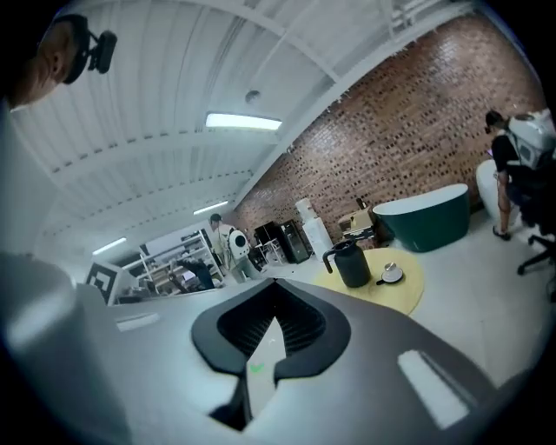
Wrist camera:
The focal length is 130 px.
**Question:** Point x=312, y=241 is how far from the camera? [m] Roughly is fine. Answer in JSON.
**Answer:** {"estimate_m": 2.5}

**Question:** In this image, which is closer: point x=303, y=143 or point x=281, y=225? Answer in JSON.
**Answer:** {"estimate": "point x=303, y=143"}

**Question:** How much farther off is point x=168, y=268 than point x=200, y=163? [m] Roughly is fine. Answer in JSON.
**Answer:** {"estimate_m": 0.7}

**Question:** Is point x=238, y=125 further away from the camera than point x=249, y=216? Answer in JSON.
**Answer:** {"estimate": false}

